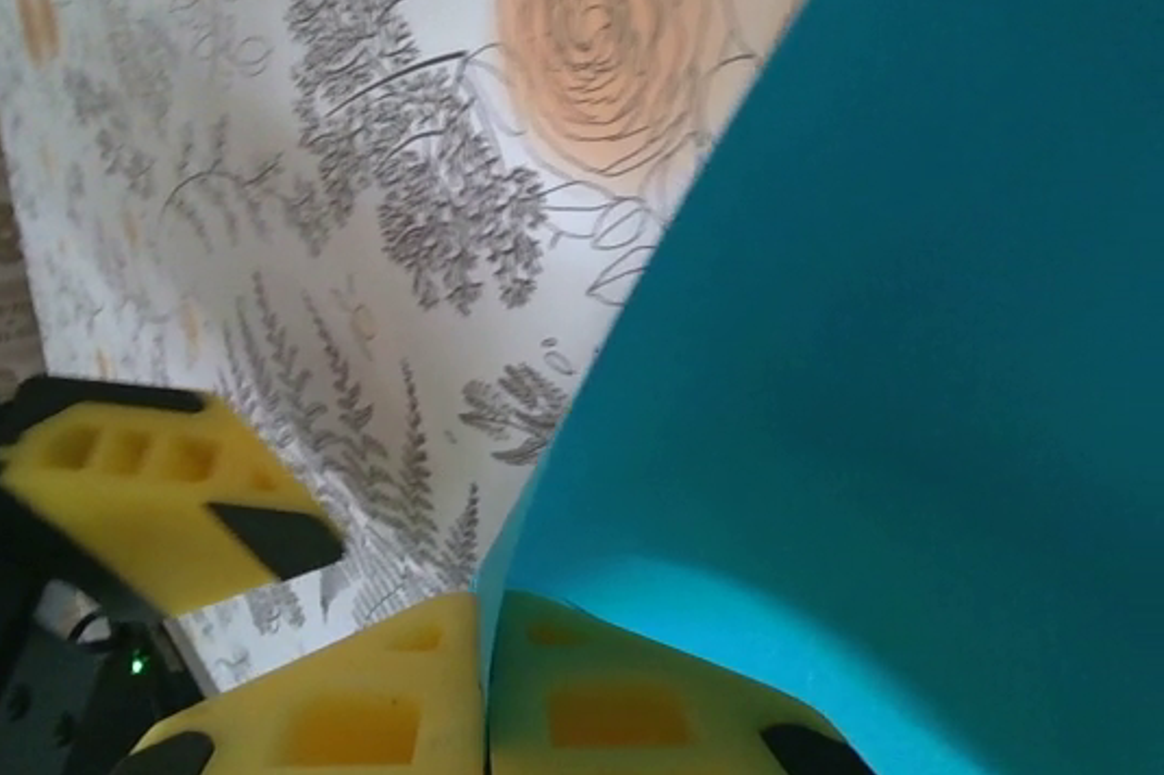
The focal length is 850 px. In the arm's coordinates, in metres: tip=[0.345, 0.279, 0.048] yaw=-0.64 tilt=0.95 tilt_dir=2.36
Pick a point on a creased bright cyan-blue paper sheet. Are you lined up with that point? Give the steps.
Creased bright cyan-blue paper sheet: pixel (851, 466)
Spot straight below the gripper: (679, 533)
Offset right in the picture ≈ 0.021 m
Offset up in the picture ≈ 0.018 m
Picture right, in the arm's axes = (cos(yaw), sin(yaw)) = (cos(-0.64), sin(-0.64)) = (0.802, -0.597)
Picture up, in the arm's axes = (-sin(yaw), cos(yaw)) = (0.597, 0.802)
Move = offset right × picture right + offset up × picture up = 0.021 × (0.802, -0.597) + 0.018 × (0.597, 0.802) = (0.028, 0.002) m
Goal = tip + move = (0.345, 0.279) + (0.028, 0.002) = (0.373, 0.281) m
Length of the move = √(0.028² + 0.002²) = 0.028 m
Lined up (within 0.02 m)? 0.028 ≥ 0.02, so no
